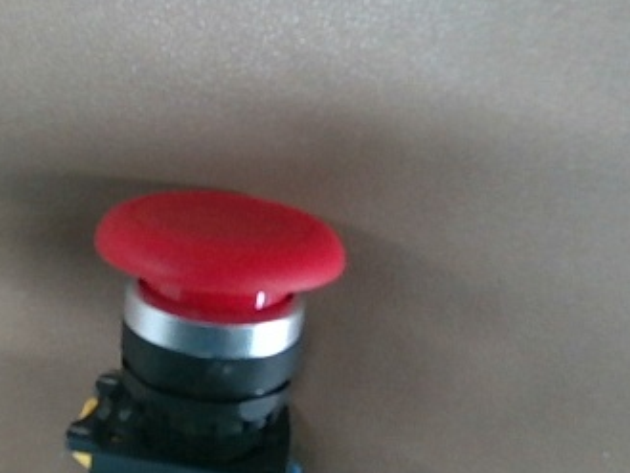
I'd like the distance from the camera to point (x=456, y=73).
Roughly 5.2 inches from the viewpoint.

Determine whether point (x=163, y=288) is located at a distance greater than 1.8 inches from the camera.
Yes

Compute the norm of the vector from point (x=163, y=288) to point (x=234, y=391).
Best guess: 0.8 inches.

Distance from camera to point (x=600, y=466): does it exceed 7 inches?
No

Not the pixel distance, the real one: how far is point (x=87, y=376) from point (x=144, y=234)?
Just about 1.9 inches.

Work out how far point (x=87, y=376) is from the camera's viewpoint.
Looks like 5.6 inches.

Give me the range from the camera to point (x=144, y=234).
I'd estimate 4.3 inches.

